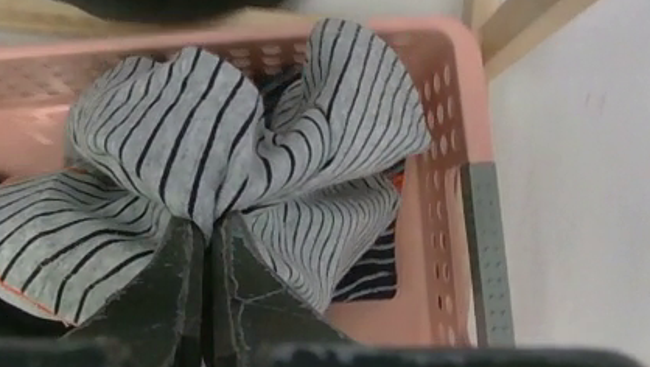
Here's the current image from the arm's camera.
- Estimate the camera's range to the spot at <604, 226>.
- 38.1 cm
- Depth estimate for the spot at <566, 48>, please.
- 38.9 cm
- what is distance of the spot at <451, 328> to the camera
- 33.2 cm
- I need to know which is nearer the camera, the spot at <134, 262> or the spot at <591, 330>.
- The spot at <134, 262>
